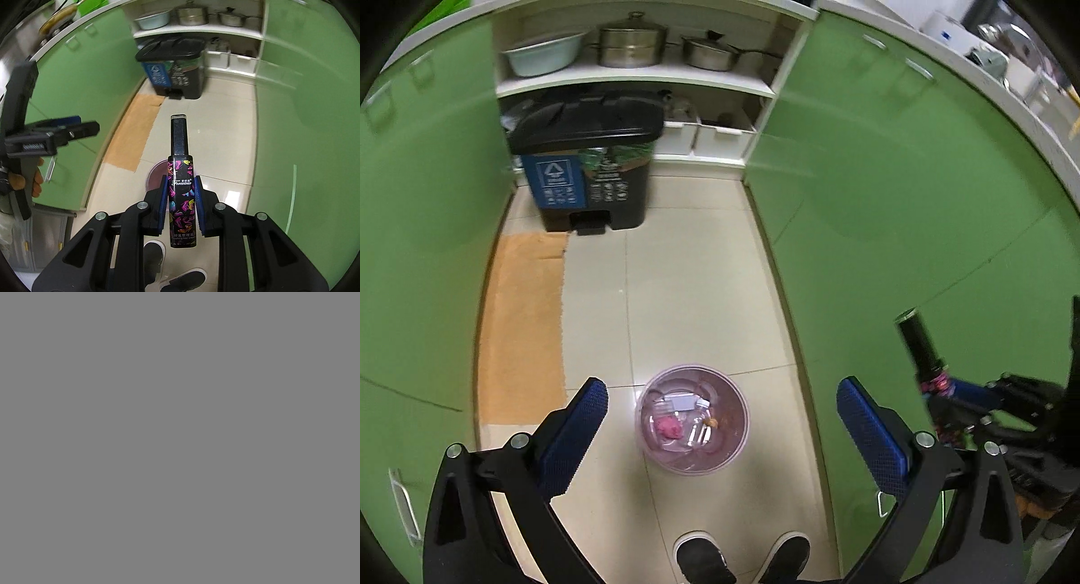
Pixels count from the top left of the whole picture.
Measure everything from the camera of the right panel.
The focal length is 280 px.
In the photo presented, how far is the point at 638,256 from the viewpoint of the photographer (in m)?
0.803

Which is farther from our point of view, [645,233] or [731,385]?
[645,233]

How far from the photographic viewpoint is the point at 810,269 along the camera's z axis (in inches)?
27.05

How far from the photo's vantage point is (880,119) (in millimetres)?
378

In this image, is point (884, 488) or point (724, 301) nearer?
point (884, 488)

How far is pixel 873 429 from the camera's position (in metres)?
0.076

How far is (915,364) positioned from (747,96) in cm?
117.1

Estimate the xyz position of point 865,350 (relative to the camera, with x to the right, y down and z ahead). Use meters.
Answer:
(0.294, 0.096, 0.513)

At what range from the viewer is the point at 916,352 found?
0.152m

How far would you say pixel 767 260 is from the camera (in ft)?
3.034

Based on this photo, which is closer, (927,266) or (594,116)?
(927,266)

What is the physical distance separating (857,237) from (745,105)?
33.13 inches

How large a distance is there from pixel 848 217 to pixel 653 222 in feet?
2.011

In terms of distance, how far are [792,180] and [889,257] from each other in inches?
15.89

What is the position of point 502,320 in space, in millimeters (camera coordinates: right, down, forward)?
(-622, 46, 601)

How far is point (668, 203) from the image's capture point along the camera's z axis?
3.038 feet

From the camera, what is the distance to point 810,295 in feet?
2.291
